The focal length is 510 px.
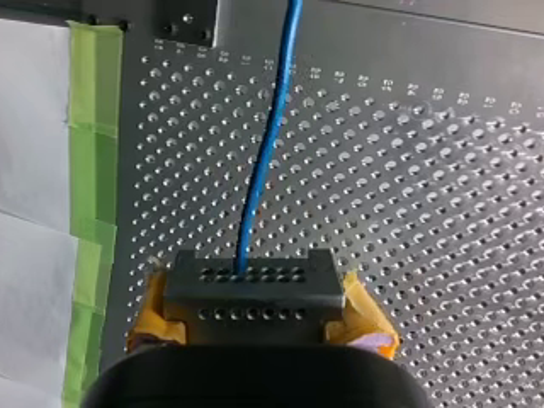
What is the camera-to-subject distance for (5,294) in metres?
0.588

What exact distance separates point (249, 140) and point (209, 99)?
0.165ft

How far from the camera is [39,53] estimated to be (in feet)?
1.550

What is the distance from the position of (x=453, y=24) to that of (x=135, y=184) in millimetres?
313

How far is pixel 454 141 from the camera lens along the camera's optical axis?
1.427 feet

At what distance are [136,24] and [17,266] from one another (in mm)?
308

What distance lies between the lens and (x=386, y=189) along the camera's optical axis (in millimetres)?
461

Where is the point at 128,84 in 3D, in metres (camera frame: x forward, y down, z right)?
(0.467, -0.110, -0.132)

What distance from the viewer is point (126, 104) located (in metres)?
0.474

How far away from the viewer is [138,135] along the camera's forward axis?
0.483 meters

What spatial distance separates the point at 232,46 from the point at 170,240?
19.9cm

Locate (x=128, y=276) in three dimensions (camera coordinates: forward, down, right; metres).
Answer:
(0.540, 0.078, -0.154)

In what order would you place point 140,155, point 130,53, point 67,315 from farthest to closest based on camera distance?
point 67,315 > point 140,155 > point 130,53

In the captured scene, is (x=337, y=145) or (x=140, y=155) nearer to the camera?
(x=337, y=145)

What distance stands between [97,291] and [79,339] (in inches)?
2.94

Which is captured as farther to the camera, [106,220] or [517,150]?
[106,220]

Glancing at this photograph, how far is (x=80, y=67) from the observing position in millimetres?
470

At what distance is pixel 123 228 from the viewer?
1.708 ft

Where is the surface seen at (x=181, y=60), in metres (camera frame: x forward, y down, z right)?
(0.451, -0.126, -0.080)

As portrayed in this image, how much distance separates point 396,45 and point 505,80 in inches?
3.46

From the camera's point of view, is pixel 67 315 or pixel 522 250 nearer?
pixel 522 250

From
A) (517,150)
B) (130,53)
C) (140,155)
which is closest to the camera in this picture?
(517,150)

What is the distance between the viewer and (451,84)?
1.381 feet
